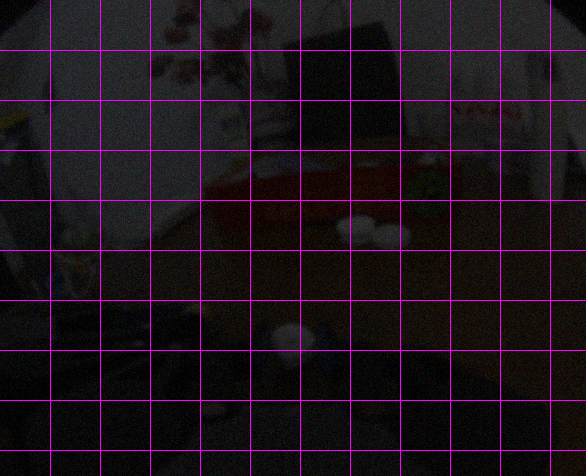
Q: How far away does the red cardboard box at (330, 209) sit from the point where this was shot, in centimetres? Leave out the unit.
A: 31.0
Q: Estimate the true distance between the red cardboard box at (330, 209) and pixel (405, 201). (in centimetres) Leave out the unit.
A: 8.7
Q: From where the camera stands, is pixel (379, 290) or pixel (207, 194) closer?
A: pixel (379, 290)
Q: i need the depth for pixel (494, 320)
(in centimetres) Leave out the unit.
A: 15.1
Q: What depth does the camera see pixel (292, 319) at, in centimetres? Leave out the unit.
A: 20.3
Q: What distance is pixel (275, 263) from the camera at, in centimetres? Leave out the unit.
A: 27.7
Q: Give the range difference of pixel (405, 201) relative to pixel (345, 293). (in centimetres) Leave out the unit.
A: 5.9
